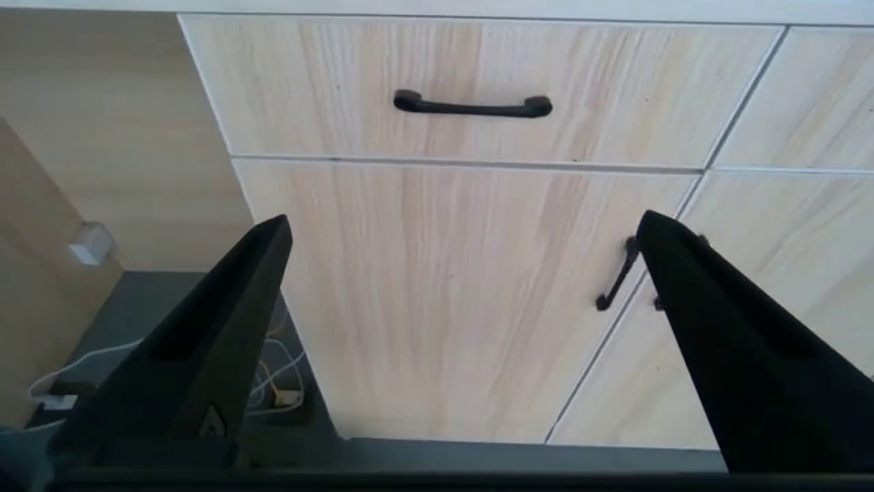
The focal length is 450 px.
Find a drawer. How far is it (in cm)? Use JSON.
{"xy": [342, 82], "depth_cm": 36.8}
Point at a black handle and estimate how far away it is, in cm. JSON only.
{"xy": [473, 110], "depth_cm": 37.4}
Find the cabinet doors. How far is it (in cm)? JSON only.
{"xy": [451, 301], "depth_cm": 62.0}
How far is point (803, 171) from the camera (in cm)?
46.4
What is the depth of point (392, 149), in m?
0.421
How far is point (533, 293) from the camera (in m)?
0.609
